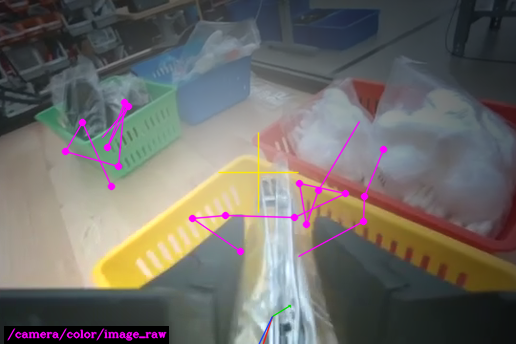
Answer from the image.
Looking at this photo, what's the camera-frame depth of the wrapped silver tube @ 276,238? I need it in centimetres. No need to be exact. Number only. 11
